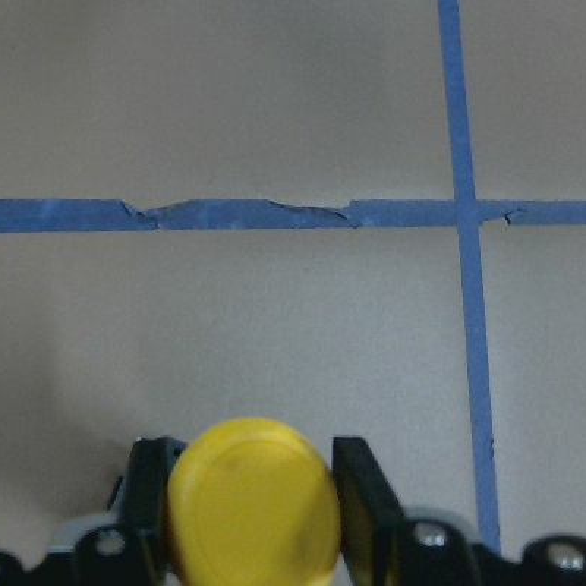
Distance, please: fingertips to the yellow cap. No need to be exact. 0.02 m
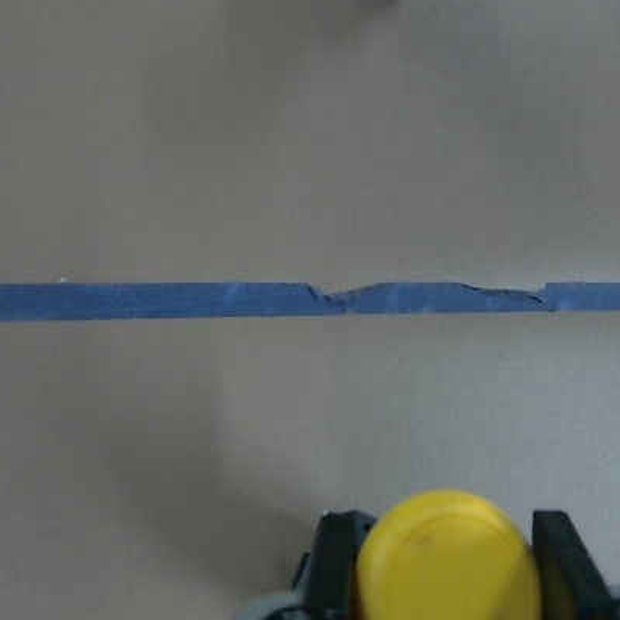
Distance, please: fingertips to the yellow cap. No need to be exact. 0.03 m
